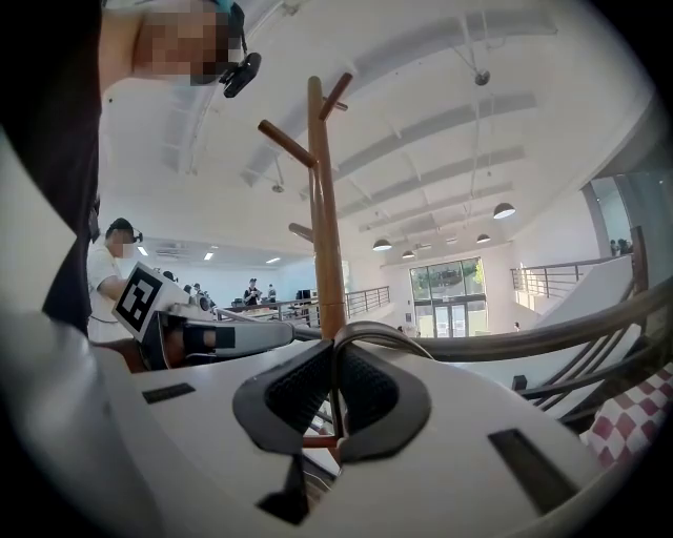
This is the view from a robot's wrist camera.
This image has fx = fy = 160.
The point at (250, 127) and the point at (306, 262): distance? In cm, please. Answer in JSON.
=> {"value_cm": 406.4}
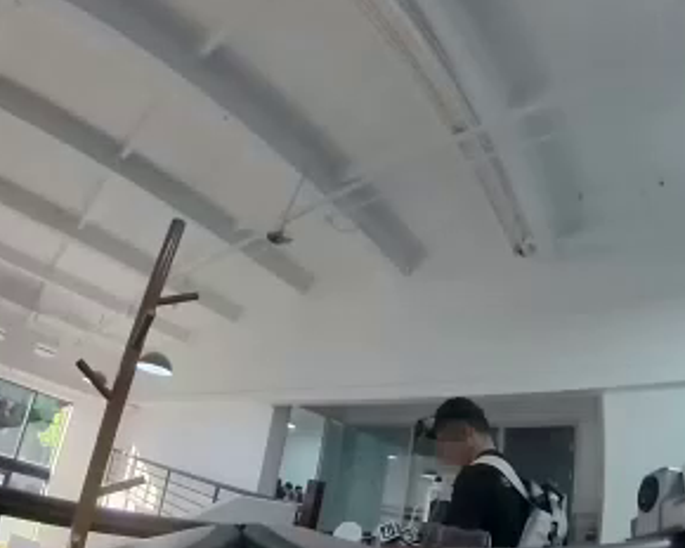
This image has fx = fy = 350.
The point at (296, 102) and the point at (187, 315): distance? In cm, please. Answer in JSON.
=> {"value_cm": 391.1}
